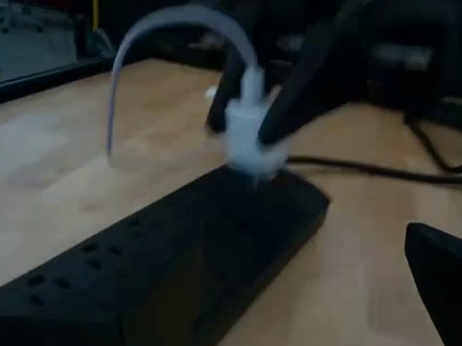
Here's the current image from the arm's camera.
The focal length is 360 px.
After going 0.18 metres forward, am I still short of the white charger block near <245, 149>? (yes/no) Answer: no
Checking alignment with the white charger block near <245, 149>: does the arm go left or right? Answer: left
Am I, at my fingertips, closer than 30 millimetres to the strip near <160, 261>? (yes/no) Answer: no
